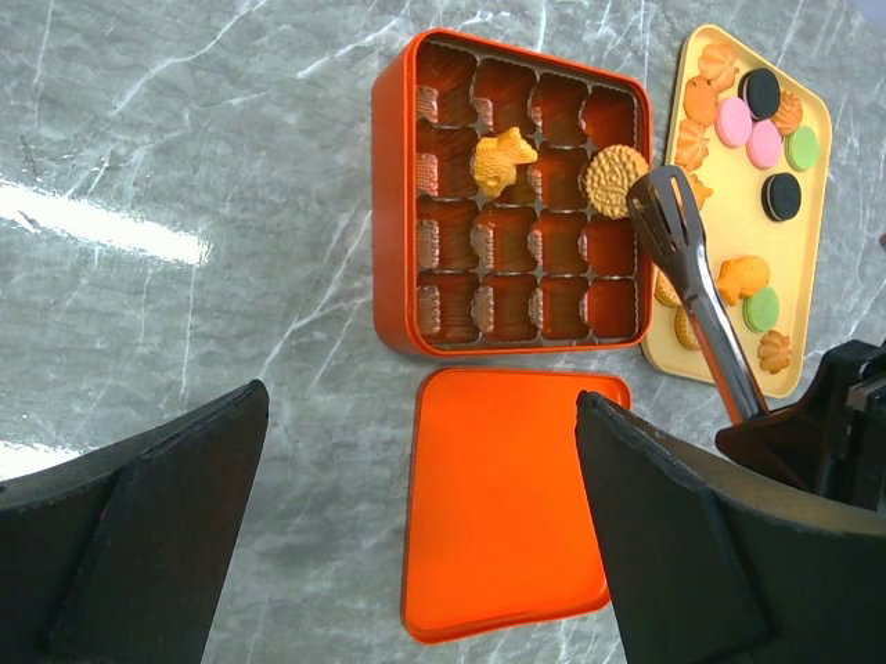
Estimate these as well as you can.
> With a gradient filter shading the lower part of the frame, which of the orange-red lid or the orange fish-shaped cookie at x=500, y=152 receives heavier shading?
the orange-red lid
> Which of the orange fish-shaped cookie or the orange-red lid would a wiper moving downward from the image's top border reach sooner?
the orange fish-shaped cookie
> Hand placement for shoving the orange-red lid away from the gripper: right or left side of it, from the camera's view?
left
> Would pushing the orange-red lid toward the gripper mean moving it leftward in the camera's view?
yes
